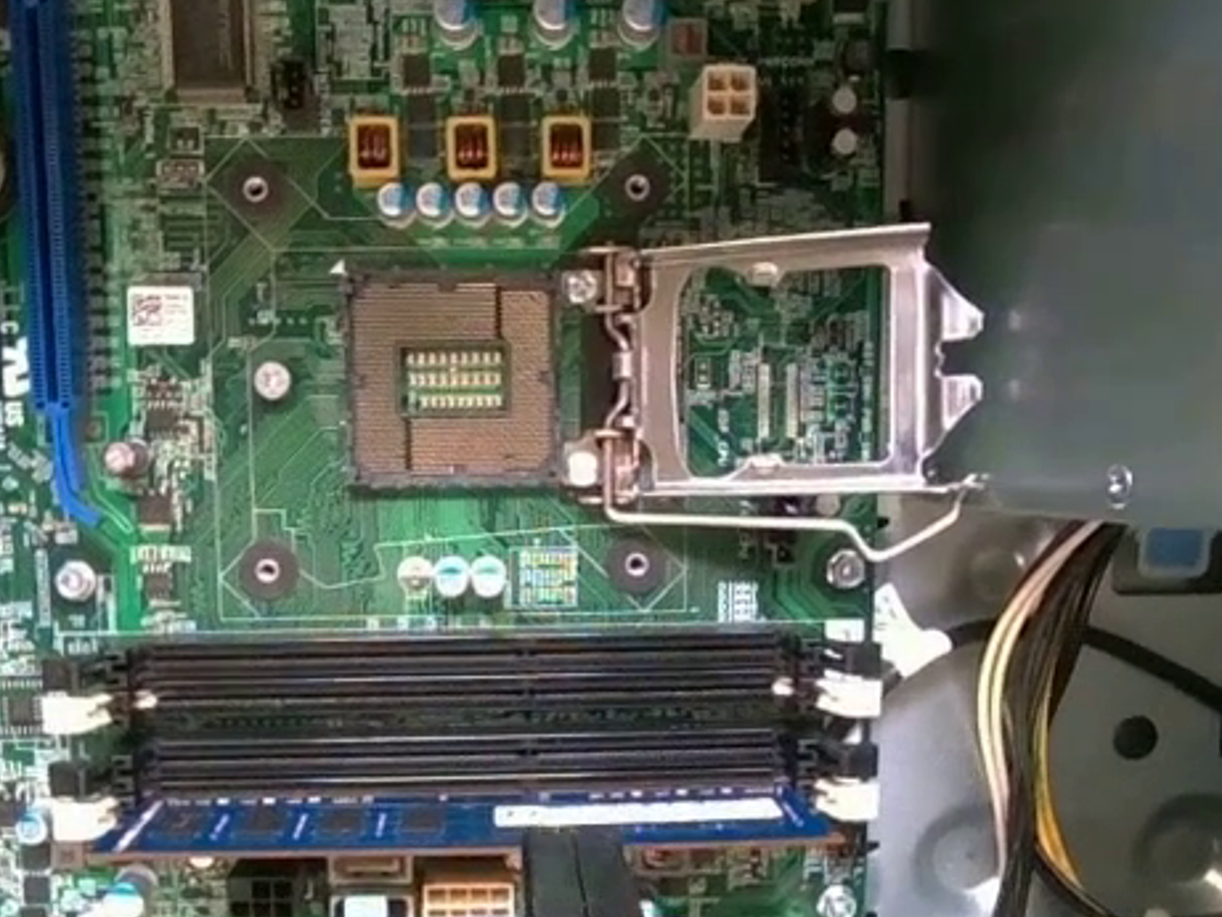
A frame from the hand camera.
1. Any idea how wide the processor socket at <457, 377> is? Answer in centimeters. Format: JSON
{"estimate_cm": 4}
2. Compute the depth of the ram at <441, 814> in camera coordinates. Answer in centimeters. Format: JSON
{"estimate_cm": 20}
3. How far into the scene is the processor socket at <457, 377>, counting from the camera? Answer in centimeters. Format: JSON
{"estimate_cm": 21}
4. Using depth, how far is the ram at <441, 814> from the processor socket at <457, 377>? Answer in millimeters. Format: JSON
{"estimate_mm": 86}
